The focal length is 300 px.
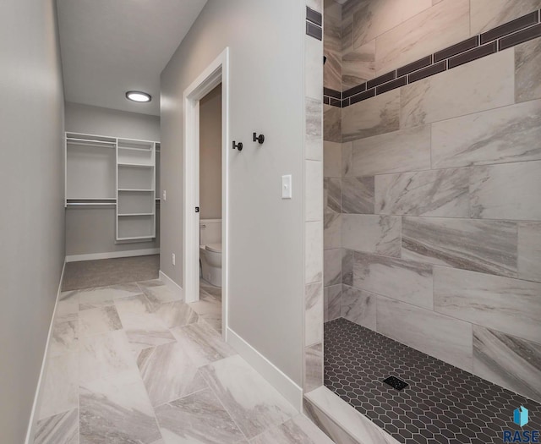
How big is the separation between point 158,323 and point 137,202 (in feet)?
11.7

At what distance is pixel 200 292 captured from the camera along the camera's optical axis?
323cm

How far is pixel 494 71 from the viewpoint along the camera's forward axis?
5.12 ft

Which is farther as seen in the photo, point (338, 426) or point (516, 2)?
point (516, 2)

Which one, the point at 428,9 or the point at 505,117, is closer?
the point at 505,117

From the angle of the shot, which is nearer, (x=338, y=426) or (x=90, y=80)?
(x=338, y=426)

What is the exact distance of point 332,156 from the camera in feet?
7.95

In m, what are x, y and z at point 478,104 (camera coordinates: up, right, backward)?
(0.65, 1.15, -1.62)

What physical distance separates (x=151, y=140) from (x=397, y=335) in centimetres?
511

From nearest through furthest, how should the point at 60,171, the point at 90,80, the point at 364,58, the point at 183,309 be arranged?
the point at 364,58 < the point at 183,309 < the point at 60,171 < the point at 90,80

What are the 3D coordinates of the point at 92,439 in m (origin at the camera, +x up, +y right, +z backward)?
(-0.90, -0.74, -1.23)

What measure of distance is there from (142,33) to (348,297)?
3097 mm

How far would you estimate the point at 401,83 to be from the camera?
203 cm

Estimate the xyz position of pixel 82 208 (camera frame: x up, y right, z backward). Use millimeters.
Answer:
(230, -3193, -5008)

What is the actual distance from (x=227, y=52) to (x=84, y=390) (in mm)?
2246

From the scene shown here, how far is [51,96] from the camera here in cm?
225

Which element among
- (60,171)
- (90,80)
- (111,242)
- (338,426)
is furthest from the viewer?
(111,242)

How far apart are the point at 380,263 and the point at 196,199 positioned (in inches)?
69.9

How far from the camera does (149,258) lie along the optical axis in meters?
5.23

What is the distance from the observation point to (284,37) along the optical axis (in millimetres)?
1515

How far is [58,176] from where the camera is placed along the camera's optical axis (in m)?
3.02

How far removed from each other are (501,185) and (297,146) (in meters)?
1.10

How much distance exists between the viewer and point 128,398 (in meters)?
1.48
